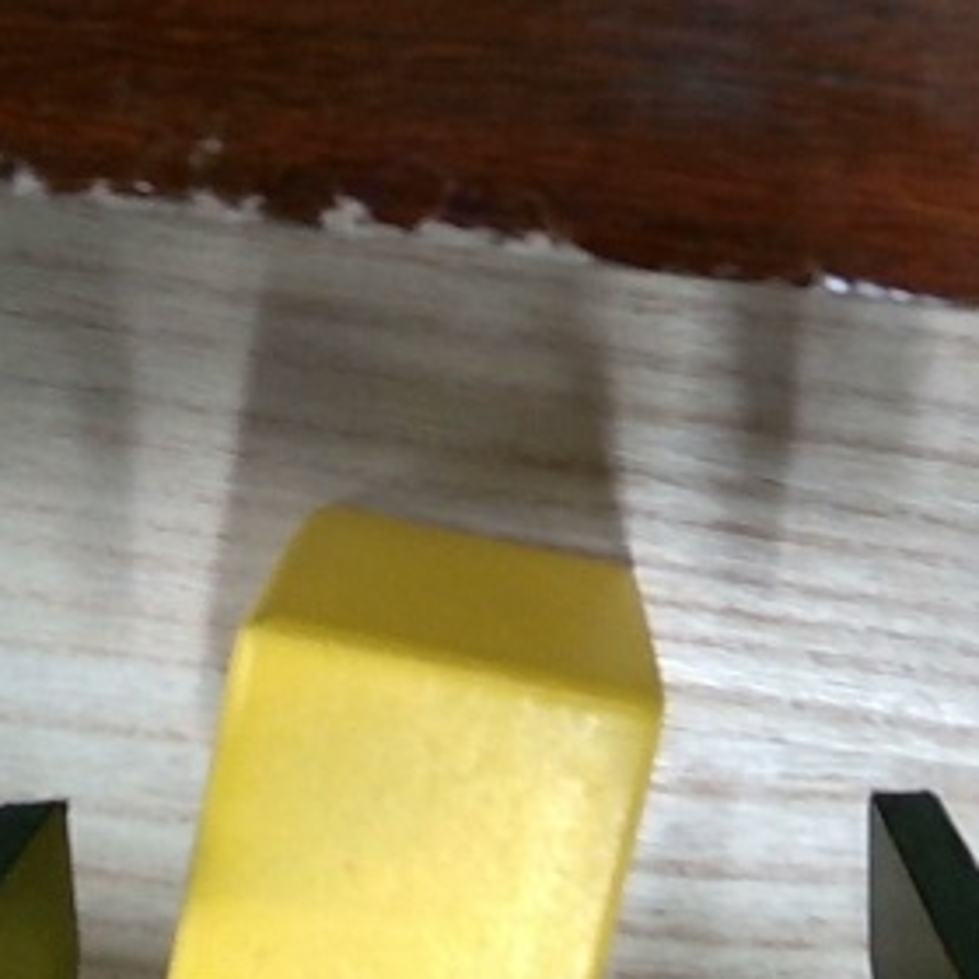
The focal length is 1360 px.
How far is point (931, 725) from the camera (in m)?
0.200
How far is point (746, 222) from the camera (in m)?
0.103
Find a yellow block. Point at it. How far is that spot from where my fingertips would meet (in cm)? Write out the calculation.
Where the fingertips would meet: pixel (472, 819), depth ~ 16.4 cm
Yellow block: pixel (438, 725), depth ~ 15.0 cm
Forward = object depth - fingertip depth = 15.0 - 16.4 = -1.4 cm
Right of the fingertips ~ -0.3 cm
Down from the fingertips ~ -1.6 cm
Distance = sqrt(forward**2 + right**2 + down**2) = sqrt((-1.4)**2 + (-0.3)**2 + (-1.6)**2) = 2.1 cm
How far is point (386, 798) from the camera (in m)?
0.151
